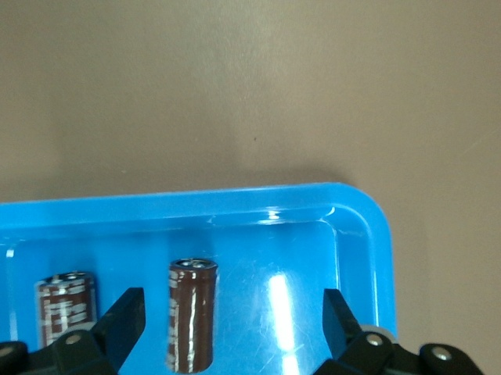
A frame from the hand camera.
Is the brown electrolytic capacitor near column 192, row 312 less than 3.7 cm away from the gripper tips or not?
Yes

